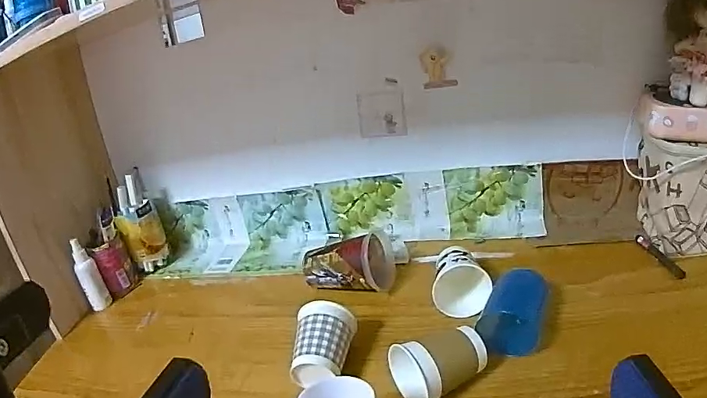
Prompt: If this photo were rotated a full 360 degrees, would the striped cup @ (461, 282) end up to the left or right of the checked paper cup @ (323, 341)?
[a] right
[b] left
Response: a

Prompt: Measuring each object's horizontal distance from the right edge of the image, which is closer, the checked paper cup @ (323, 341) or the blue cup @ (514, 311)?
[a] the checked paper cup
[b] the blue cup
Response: b

